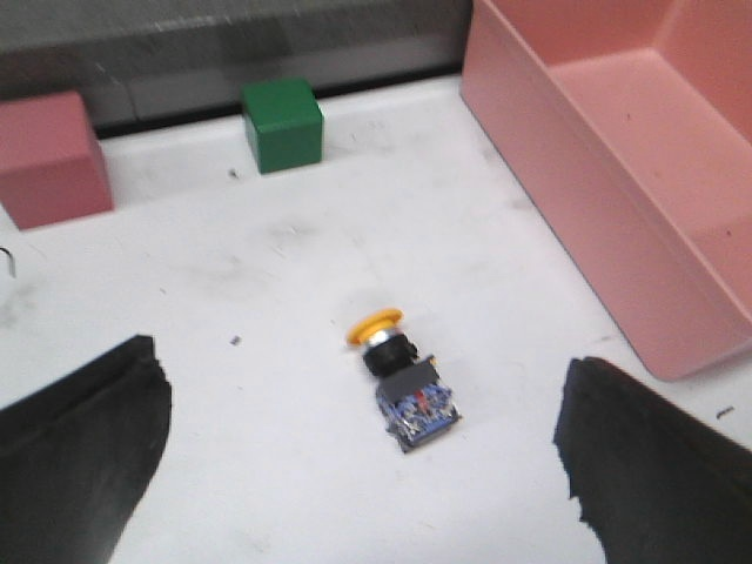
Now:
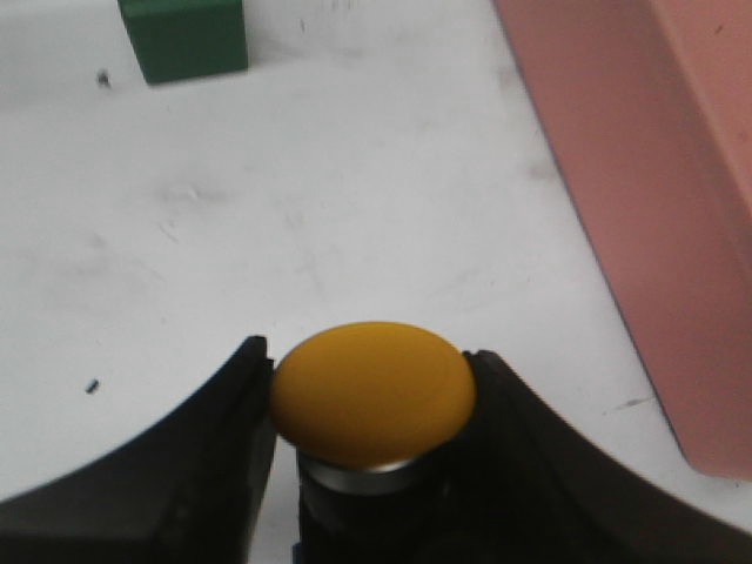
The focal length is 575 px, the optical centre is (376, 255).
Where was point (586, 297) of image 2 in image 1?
[562, 276]
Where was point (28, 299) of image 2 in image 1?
[195, 293]
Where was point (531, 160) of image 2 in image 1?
[512, 199]
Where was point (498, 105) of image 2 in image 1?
[485, 169]
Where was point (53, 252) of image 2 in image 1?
[208, 267]
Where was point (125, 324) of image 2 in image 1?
[255, 305]
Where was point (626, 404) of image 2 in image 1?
[601, 339]
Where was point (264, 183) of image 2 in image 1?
[337, 223]
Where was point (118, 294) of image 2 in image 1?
[250, 288]
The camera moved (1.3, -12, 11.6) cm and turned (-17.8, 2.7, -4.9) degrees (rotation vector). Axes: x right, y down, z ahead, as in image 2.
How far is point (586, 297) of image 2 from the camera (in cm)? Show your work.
In image 1: (562, 276)
Lens distortion: small
Corrected for the turn = (562, 276) rotated by (17.8, -2.7, 4.9) degrees = (543, 110)
Disparity in y = 110 - 297 = -187 px
Pixels from centre = 110 - 255 = -145 px
Depth = (focal length * move down - pixels from centre * move ahead) / disparity = (575 * (-12) - (-145) * 11.6) / (-187) = (-6900 - (-1682)) / (-187) = -5218 / (-187) = 27.9 cm
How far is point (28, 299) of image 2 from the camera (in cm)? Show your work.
In image 1: (195, 293)
Lens distortion: small
Corrected for the turn = (195, 293) rotated by (17.8, -2.7, 4.9) degrees = (163, 93)
Disparity in y = 93 - 299 = -206 px
Pixels from centre = 93 - 255 = -162 px
Depth = (focal length * move down - pixels from centre * move ahead) / disparity = (575 * (-12) - (-162) * 11.6) / (-206) = (-6900 - (-1879.2)) / (-206) = -5020.8 / (-206) = 24.4 cm
